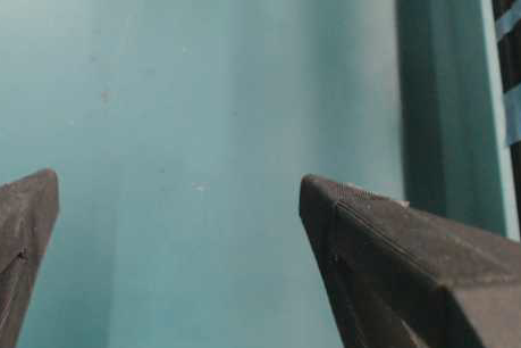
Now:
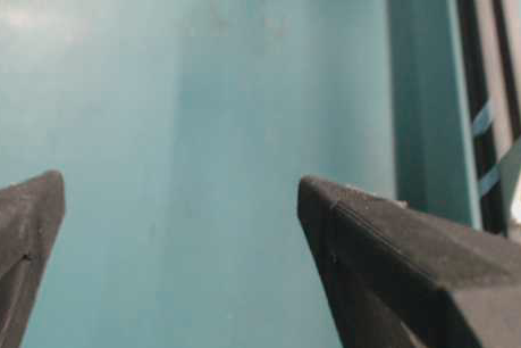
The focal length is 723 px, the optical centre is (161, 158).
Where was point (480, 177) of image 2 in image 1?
[500, 16]
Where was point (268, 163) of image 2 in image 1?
[244, 10]
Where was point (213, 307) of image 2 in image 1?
[181, 183]
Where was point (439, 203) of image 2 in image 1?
[449, 50]
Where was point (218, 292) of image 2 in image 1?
[186, 165]
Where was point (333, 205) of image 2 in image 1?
on the gripper
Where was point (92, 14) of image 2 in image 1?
out of view
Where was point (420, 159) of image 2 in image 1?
[426, 0]
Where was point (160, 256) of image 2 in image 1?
[116, 126]
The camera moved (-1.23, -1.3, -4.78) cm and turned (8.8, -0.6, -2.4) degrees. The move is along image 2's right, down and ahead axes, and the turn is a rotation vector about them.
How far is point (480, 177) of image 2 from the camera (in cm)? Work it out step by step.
In image 1: (500, 16)
Lens distortion: small
Without the rotation = (500, 16) rotated by (-8.8, 0.6, 2.4) degrees = (507, 143)
Parallax in y = 143 - 177 = -34 px
Pixels from centre = 143 - 158 = -15 px
Depth = (focal length * move down - pixels from centre * move ahead) / parallax = (723 * (-1.3) - (-15) * (-4.78)) / (-34) = (-939.9 - 71.7) / (-34) = -1011.6 / (-34) = 29.8 cm
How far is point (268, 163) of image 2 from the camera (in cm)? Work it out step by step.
In image 1: (244, 10)
Lens distortion: small
Without the rotation = (244, 10) rotated by (-8.8, 0.6, 2.4) degrees = (254, 127)
Parallax in y = 127 - 163 = -36 px
Pixels from centre = 127 - 158 = -31 px
Depth = (focal length * move down - pixels from centre * move ahead) / parallax = (723 * (-1.3) - (-31) * (-4.78)) / (-36) = (-939.9 - 148.18) / (-36) = -1088.08 / (-36) = 30.2 cm
